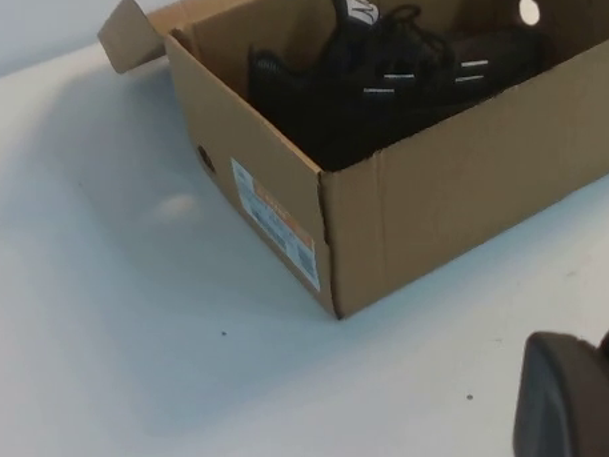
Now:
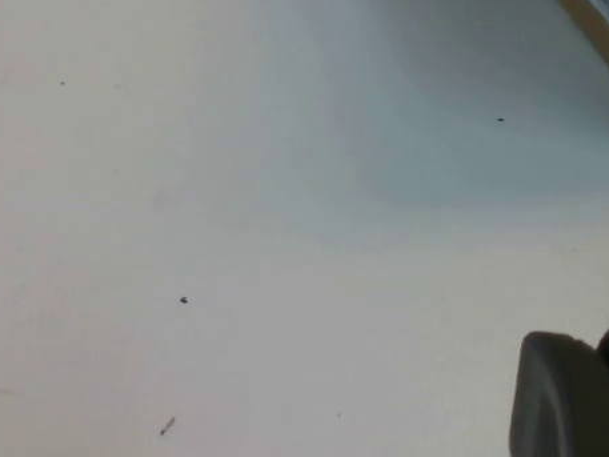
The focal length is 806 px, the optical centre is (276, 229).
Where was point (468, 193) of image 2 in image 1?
[219, 401]
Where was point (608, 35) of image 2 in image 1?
[272, 243]
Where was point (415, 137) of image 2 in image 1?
[175, 368]
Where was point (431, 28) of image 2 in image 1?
[161, 266]
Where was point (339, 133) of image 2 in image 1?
[125, 384]
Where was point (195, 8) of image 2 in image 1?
out of view
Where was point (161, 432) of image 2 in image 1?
out of view
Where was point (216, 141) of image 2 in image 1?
[43, 425]
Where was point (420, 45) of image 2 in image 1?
[158, 284]
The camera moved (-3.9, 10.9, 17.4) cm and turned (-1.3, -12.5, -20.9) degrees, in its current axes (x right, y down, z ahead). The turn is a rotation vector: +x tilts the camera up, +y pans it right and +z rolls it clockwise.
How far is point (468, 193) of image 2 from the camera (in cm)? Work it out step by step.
Same point in image 1: (219, 401)
Lens distortion: small
Without the rotation = (219, 401) rotated by (1.3, 12.5, 20.9) degrees = (337, 383)
Disparity in y = 383 - 193 = 190 px
Pixels from centre = 383 - 229 = 154 px
Depth = (focal length · move down - pixels from centre · move ahead) / disparity = (806 · 10.9 - 154 · 17.4) / 190 = (8785.4 - 2679.6) / 190 = 6105.8 / 190 = 32.1 cm
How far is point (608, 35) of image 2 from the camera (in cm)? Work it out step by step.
Same point in image 1: (272, 243)
Lens distortion: small
Without the rotation = (272, 243) rotated by (1.3, 12.5, 20.9) degrees = (445, 255)
Disparity in y = 255 - 35 = 220 px
Pixels from centre = 255 - 229 = 26 px
Depth = (focal length · move down - pixels from centre · move ahead) / disparity = (806 · 10.9 - 26 · 17.4) / 220 = (8785.4 - 452.4) / 220 = 8333 / 220 = 37.9 cm
